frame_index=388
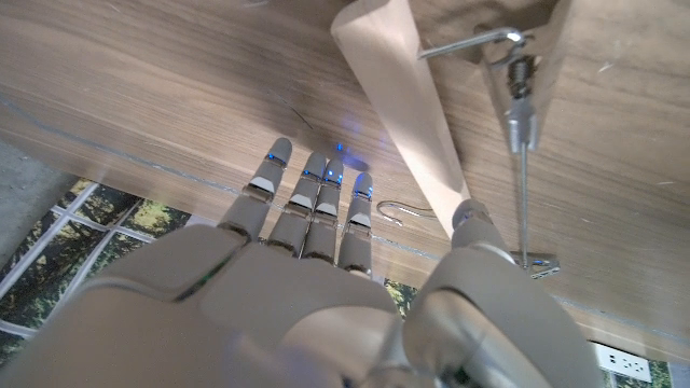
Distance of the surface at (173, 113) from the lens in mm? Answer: around 209 mm
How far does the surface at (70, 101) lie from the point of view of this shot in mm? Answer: around 242 mm
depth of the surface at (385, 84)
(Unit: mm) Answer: around 105 mm
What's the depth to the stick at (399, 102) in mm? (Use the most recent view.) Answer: around 111 mm
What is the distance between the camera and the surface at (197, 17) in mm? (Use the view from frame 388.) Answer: around 123 mm
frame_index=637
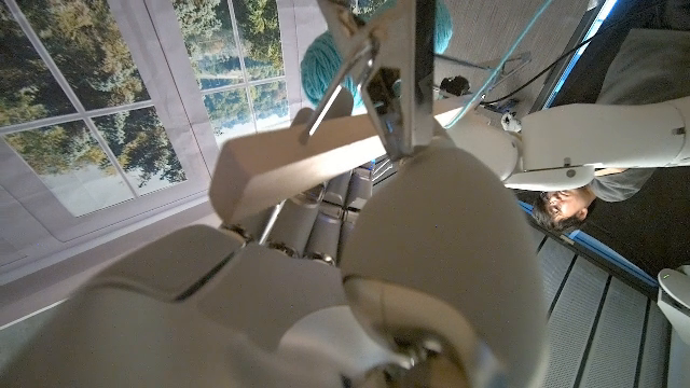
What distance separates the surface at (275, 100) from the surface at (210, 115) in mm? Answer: around 184 mm
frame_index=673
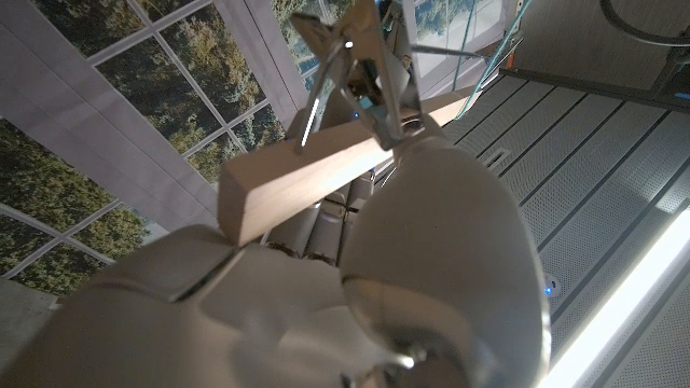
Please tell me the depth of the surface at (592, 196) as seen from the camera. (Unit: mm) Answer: around 1239 mm
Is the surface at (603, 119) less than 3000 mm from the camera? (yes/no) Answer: yes
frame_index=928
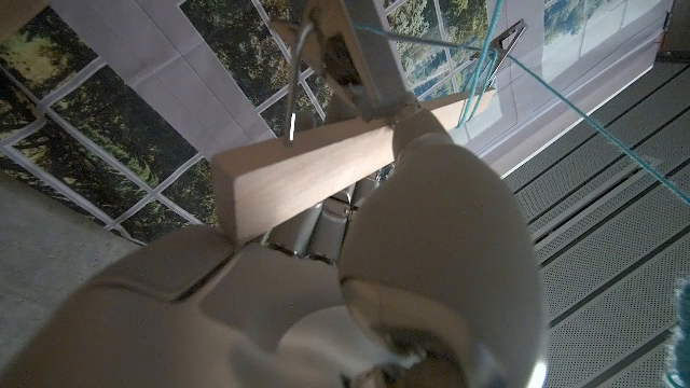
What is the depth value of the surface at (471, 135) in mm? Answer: around 717 mm
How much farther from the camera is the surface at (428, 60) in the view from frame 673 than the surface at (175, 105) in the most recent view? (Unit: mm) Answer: 319 mm
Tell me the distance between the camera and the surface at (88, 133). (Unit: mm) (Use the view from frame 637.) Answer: around 497 mm
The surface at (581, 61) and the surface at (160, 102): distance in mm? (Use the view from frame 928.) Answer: around 1102 mm
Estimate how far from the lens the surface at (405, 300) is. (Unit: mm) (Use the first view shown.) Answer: around 583 mm
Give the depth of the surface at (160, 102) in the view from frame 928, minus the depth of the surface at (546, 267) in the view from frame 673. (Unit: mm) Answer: -669 mm
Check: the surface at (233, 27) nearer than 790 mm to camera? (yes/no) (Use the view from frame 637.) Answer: yes
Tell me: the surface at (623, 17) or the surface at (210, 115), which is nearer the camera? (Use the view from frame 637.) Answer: the surface at (210, 115)
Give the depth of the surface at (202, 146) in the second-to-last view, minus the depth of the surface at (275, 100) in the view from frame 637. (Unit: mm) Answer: -160 mm
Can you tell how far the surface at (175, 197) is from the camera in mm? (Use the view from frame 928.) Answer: around 557 mm
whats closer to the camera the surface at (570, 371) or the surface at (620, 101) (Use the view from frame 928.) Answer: the surface at (570, 371)
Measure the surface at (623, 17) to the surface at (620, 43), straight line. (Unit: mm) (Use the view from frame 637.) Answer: around 105 mm
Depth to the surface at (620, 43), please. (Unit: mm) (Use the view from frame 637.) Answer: around 1223 mm
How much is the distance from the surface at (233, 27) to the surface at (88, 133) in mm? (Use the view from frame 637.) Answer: around 371 mm
